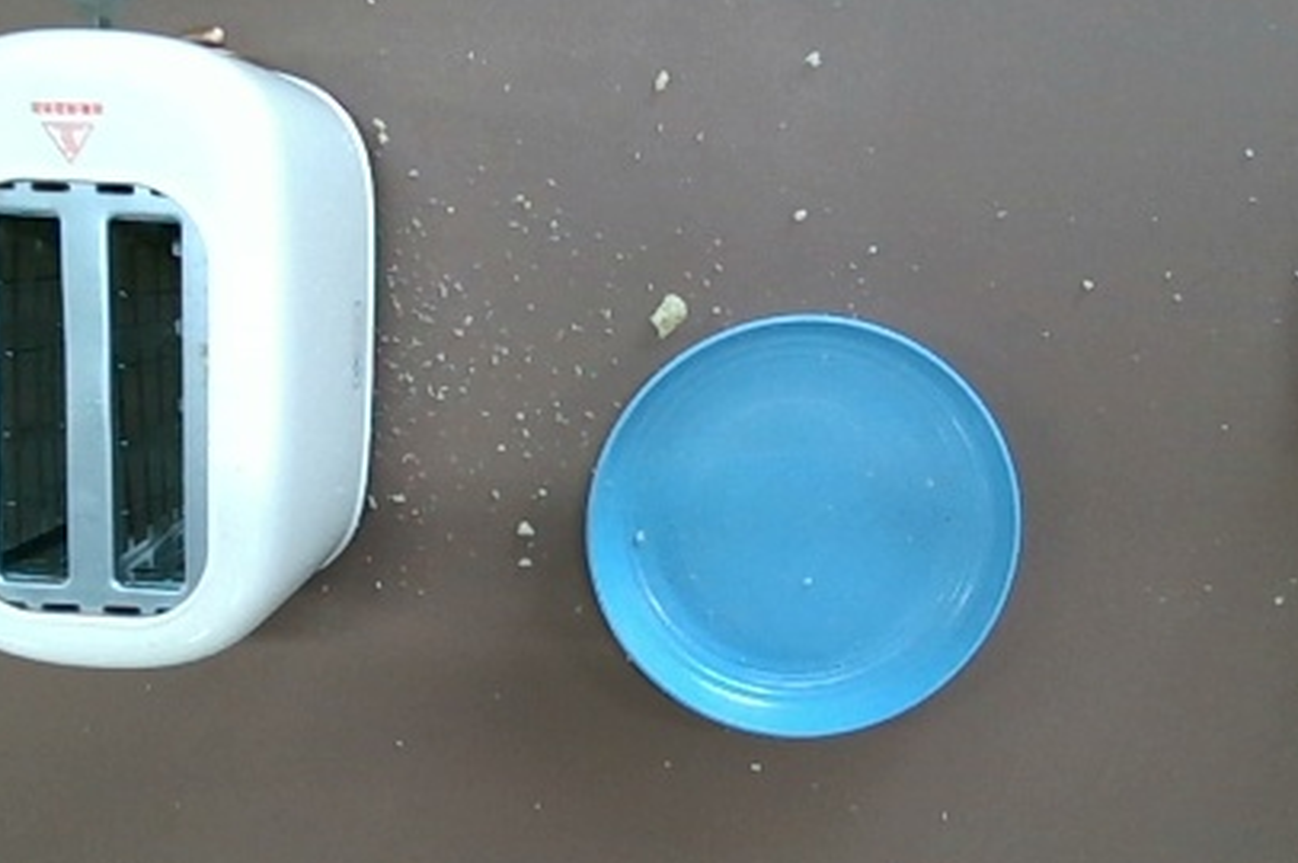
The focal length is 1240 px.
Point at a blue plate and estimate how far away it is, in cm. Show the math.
Pixel: (807, 513)
Edge pixels: (586, 527), (1018, 527)
Apparent span = 1018 − 586 = 432 px
Physical span ≈ 19.7 cm
Distance = focal length × physical span ÷ apparent span = 1240 × 19.7 ÷ 432 = 56.5 cm
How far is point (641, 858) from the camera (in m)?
0.617
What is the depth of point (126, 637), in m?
0.429
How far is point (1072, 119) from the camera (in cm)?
55.5
